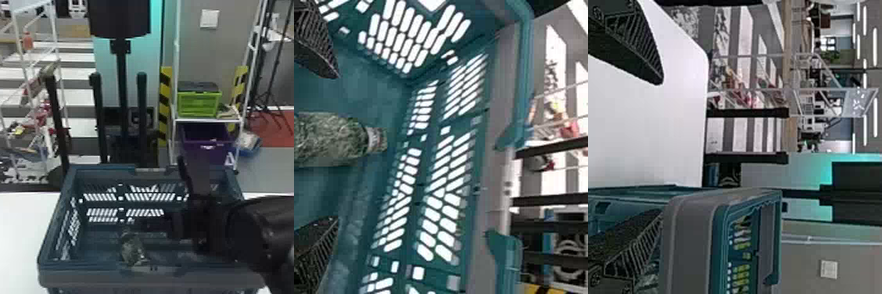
Note to self: check how much farther pixel (x=723, y=15) is from the camera than pixel (x=700, y=262). Approx. 2.64 meters.
What distance separates the white table located at (x=630, y=129) from pixel (x=847, y=270)? Approx. 2.03 meters.
Distance of pixel (x=865, y=157) from the lens? Approx. 2.04 meters.
hey which is further back, pixel (x=847, y=270) or the white table located at (x=630, y=129) Pixel (x=847, y=270).
What is the depth value of pixel (x=659, y=20)? Approx. 0.57 meters.
What distance separates pixel (x=750, y=257) from the camera? Approx. 0.52 meters.
does pixel (x=816, y=221) sit further than 1 meter away from the lens Yes.
So how far is pixel (x=816, y=221) from pixel (x=750, y=257)? Approx. 1.71 meters.
